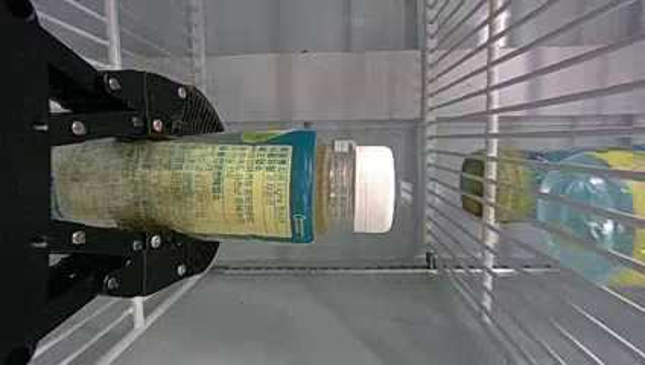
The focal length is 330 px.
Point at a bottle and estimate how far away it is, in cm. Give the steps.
Location: (250, 186)
Edge pixels: (222, 134), (222, 238)
Size in the image = 238 - 134 = 104 px
Real size: about 4.8 cm
Depth = focal length * real size / size in the image = 330 * 4.8 / 104 = 15.2 cm
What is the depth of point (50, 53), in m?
0.10
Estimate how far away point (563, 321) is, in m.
0.29
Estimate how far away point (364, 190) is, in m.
0.14
